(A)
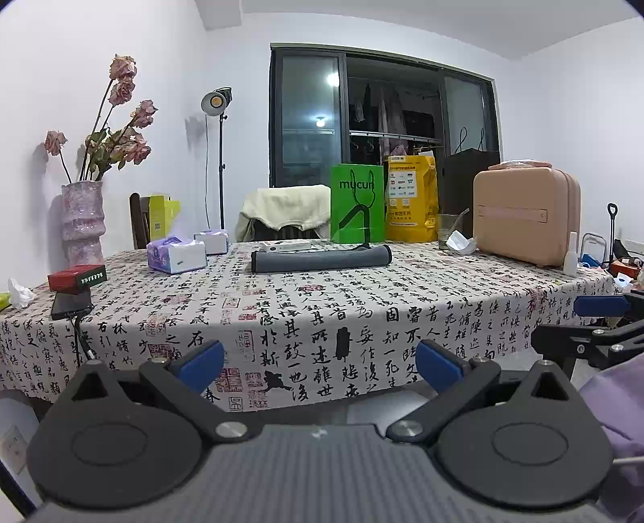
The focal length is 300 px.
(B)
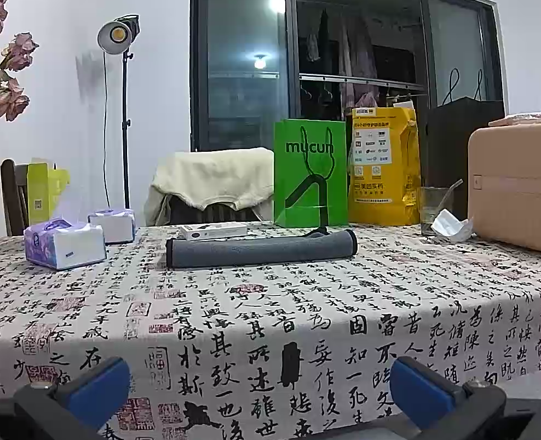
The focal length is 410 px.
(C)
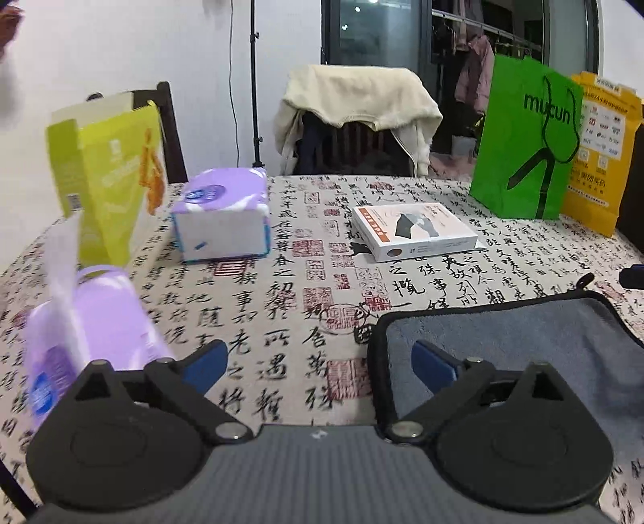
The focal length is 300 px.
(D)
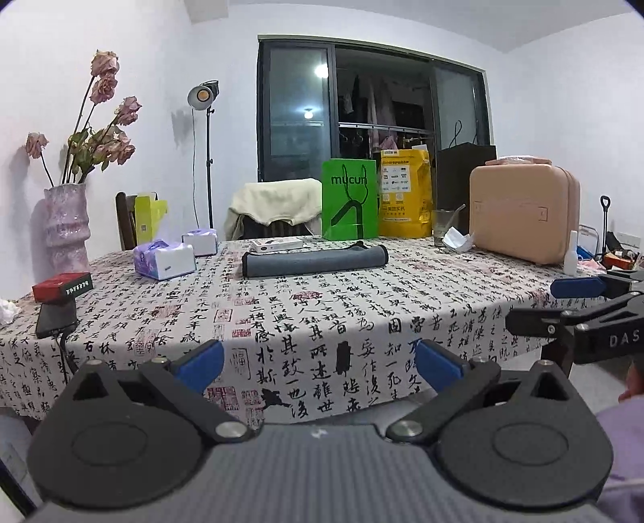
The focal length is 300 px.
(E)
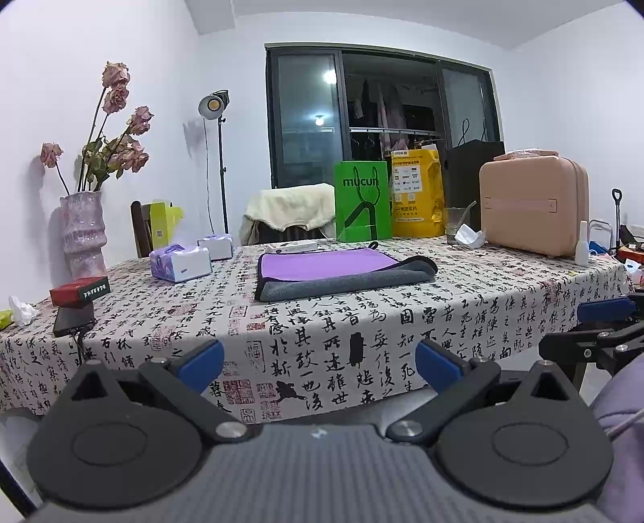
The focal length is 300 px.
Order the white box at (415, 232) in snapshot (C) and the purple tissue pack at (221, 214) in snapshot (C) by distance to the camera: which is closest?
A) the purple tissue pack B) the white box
A
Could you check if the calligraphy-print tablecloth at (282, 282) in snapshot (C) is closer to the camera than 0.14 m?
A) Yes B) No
B
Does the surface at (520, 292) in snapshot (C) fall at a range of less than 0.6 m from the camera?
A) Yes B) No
A
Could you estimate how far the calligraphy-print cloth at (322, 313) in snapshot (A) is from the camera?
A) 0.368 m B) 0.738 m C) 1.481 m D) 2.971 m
A
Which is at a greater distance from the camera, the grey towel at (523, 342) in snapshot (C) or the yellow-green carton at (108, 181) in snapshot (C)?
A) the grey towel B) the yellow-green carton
B
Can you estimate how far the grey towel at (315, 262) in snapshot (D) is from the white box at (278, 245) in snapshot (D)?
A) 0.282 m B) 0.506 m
A
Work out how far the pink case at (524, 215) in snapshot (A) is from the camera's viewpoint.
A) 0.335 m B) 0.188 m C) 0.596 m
C
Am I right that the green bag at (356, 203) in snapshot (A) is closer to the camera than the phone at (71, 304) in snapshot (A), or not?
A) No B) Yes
A
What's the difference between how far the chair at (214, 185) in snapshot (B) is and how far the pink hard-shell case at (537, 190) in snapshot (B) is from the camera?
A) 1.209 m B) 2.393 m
A
